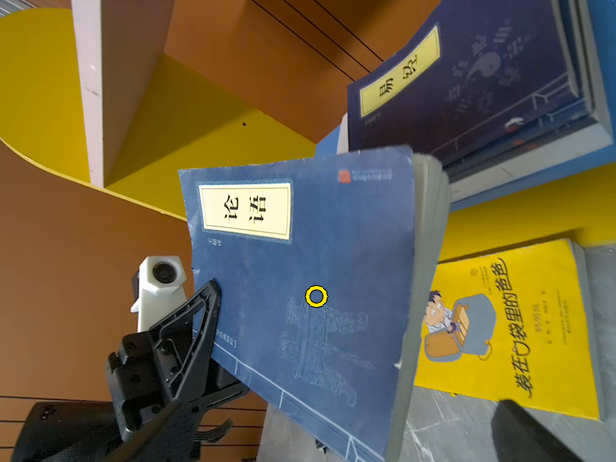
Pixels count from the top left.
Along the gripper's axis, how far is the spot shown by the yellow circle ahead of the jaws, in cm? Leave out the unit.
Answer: 7.0
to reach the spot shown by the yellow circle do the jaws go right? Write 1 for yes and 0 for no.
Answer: 0
